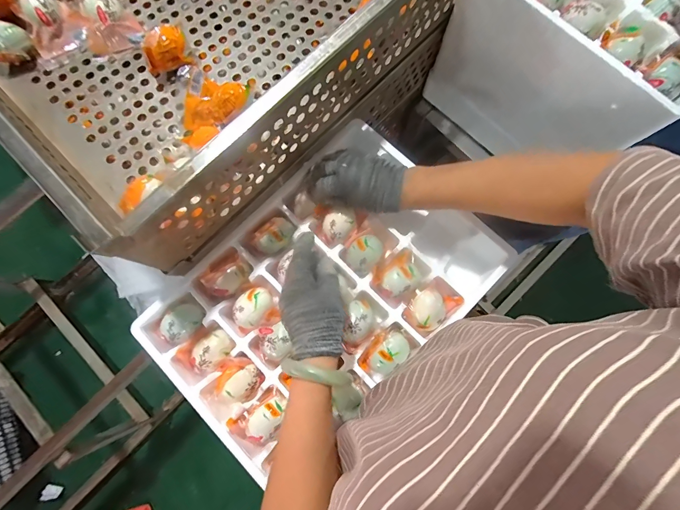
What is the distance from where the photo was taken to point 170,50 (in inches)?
17.36

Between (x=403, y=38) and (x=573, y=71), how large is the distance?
0.686 ft

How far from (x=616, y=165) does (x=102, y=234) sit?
1.468 feet

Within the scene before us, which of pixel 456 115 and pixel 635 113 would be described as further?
pixel 456 115

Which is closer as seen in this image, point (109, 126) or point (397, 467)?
point (397, 467)

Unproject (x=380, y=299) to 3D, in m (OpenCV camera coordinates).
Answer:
(0.052, 0.059, 0.438)

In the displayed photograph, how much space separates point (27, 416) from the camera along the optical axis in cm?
82.4

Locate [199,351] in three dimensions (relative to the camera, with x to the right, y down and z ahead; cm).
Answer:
(-18.3, 12.6, 43.4)

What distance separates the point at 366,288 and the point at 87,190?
1.210 ft

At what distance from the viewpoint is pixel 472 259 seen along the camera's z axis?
0.50 m

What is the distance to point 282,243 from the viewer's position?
0.47m

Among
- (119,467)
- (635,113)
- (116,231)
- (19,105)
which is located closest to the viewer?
(116,231)

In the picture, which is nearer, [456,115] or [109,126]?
[109,126]

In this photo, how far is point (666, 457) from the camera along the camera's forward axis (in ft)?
0.49

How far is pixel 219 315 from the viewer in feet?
1.43

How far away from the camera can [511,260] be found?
0.44 metres

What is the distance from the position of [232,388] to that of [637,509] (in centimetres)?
38.2

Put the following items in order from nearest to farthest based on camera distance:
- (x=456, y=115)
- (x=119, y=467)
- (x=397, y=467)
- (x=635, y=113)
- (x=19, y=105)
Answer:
(x=397, y=467) < (x=635, y=113) < (x=19, y=105) < (x=456, y=115) < (x=119, y=467)

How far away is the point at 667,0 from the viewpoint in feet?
1.29

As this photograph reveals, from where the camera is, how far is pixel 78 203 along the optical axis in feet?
0.97

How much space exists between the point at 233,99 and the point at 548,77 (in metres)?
0.40

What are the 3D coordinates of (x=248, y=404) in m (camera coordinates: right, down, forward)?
(-0.118, 0.192, 0.429)

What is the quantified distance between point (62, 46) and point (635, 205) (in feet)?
2.34
